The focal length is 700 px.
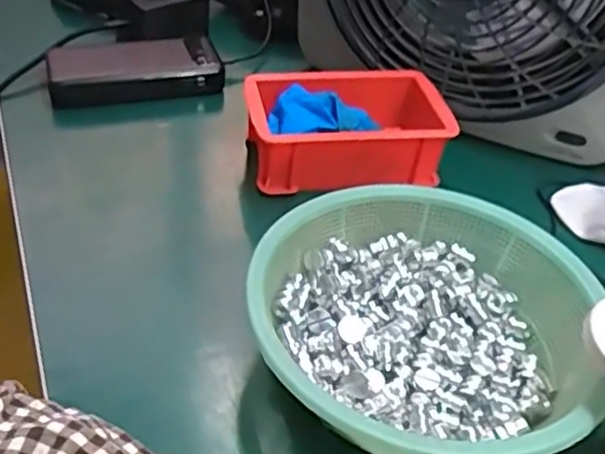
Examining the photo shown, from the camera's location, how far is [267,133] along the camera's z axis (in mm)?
507

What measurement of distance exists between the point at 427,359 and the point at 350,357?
0.166 feet

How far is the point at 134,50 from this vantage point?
0.65 m

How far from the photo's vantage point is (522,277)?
440 millimetres

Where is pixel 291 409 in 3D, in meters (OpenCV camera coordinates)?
(-0.006, 0.105, 0.400)

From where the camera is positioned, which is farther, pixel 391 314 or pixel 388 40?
pixel 388 40

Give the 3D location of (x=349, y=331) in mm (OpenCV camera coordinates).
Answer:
(26, 59, 396)

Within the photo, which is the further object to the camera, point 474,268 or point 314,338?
point 474,268

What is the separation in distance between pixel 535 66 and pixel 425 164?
123mm

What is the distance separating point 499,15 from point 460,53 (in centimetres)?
4.5

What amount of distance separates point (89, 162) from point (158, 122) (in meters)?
0.08

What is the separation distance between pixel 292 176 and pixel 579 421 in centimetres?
26.5

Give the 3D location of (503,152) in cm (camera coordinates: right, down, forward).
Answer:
(16.5, -6.2, 60.1)

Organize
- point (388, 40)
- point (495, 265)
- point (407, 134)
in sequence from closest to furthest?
point (495, 265) → point (407, 134) → point (388, 40)

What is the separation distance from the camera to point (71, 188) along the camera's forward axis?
670mm

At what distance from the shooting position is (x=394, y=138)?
1.693ft

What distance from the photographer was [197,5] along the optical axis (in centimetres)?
70.3

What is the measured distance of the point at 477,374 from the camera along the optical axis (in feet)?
1.32

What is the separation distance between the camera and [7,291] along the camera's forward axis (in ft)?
6.10

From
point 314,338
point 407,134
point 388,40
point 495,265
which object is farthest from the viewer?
point 388,40

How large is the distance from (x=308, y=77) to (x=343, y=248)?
0.622 ft

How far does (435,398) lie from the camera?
38.6 cm
